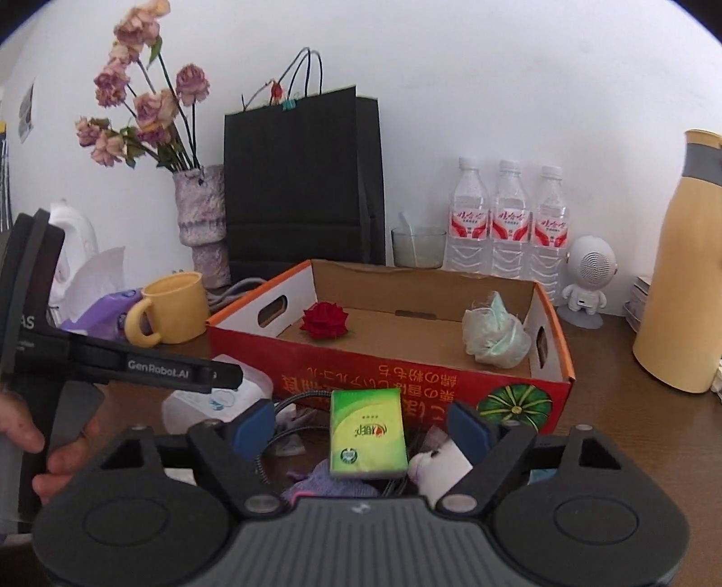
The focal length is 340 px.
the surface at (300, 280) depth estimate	46 cm
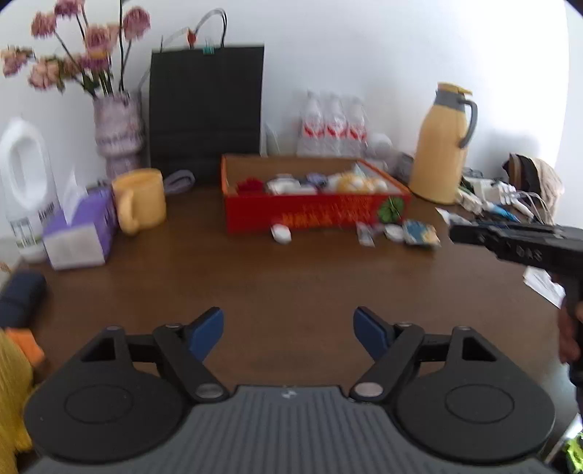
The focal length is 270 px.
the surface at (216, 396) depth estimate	6 cm
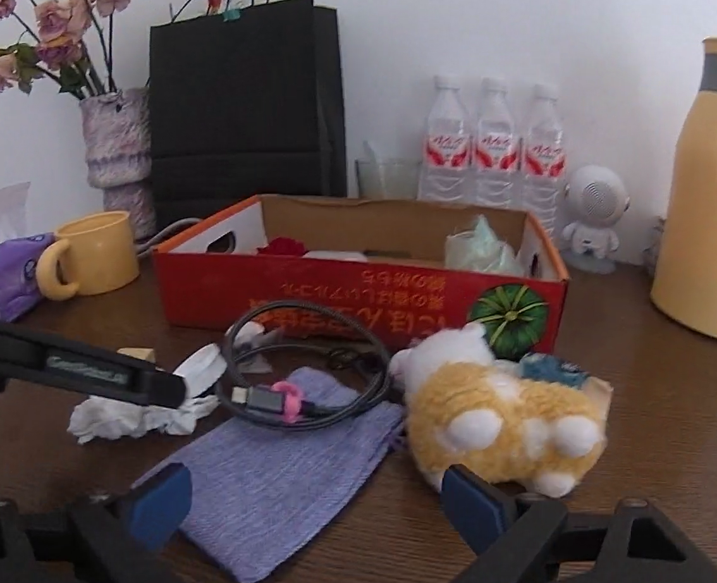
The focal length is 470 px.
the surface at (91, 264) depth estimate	46 cm
